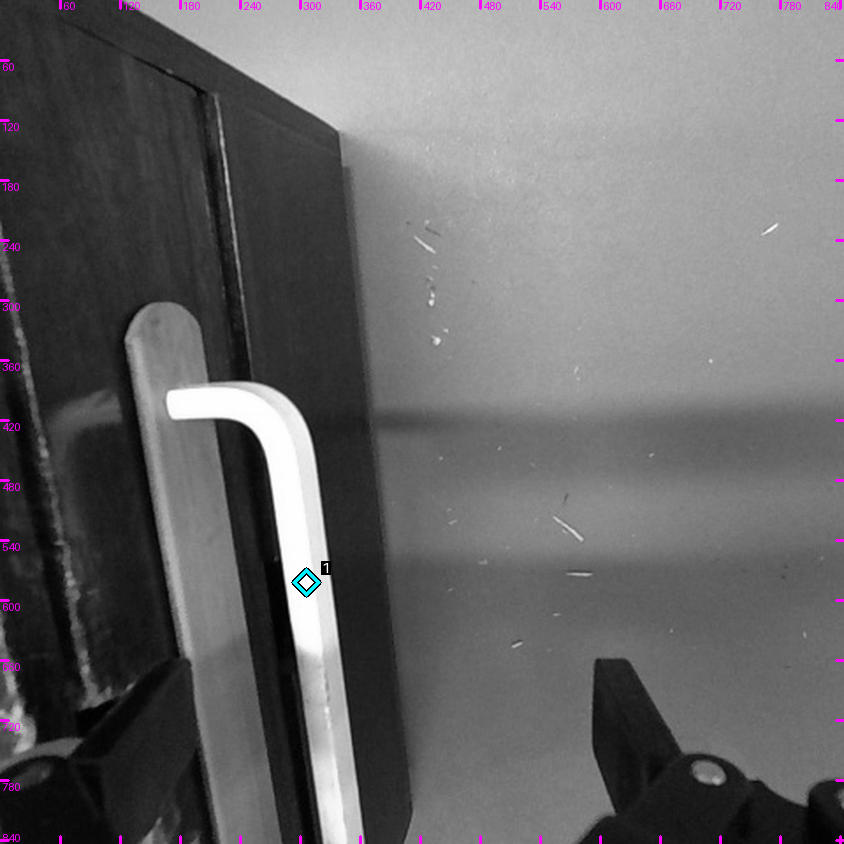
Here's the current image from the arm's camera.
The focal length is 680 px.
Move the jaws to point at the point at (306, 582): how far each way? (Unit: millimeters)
left 21 millimeters, then up 24 millimeters
